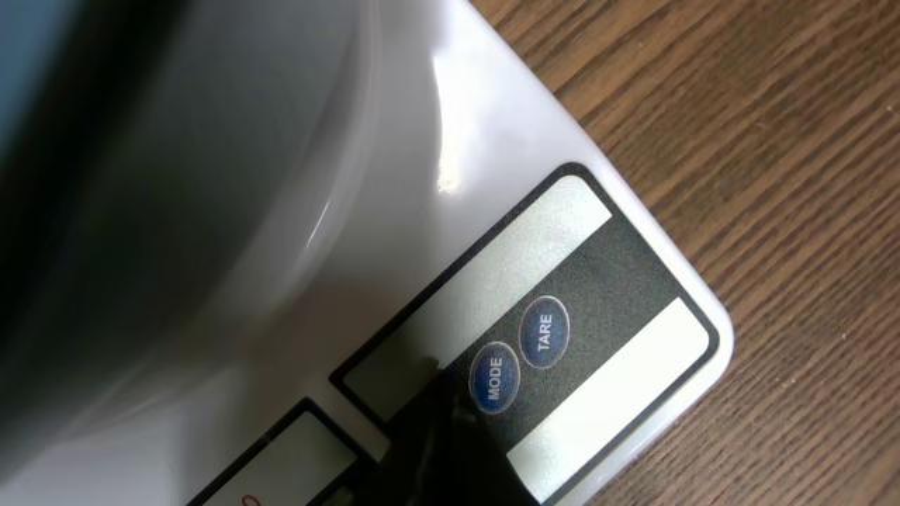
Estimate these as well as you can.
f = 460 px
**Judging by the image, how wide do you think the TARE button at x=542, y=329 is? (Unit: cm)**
1.1 cm

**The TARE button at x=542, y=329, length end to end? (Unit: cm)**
1.6 cm

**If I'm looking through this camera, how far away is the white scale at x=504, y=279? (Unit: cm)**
9.6 cm

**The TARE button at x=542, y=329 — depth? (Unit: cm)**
9.8 cm

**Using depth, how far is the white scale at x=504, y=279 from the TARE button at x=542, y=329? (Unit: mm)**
14 mm

